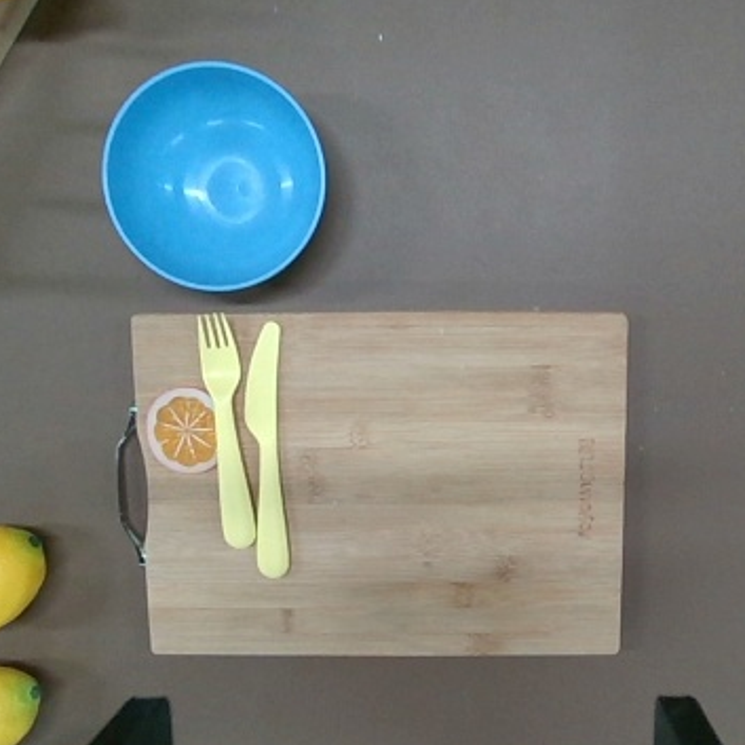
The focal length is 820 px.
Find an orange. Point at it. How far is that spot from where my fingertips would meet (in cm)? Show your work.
Where the fingertips would meet: at (415, 715), depth ~ 16.4 cm
Orange: at (180, 418), depth ~ 54.9 cm
Ahead = object depth - fingertip depth = 54.9 - 16.4 = 38.5 cm
Right of the fingertips ~ -18.2 cm
Down from the fingertips ~ -5.4 cm
Total distance = sqrt(ahead**2 + right**2 + down**2) = sqrt(38.5**2 + (-18.2)**2 + (-5.4)**2) = 42.9 cm
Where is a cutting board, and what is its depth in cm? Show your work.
Pixel: (452, 440)
Edges: (146, 484), (623, 484)
Span in the image = 623 - 146 = 477 px
Real span ~ 32.5 cm
Distance = focal length * real span / span in the image = 820 * 32.5 / 477 = 55.9 cm
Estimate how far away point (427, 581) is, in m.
0.566
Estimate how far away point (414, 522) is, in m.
0.561
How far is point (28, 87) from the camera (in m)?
0.536
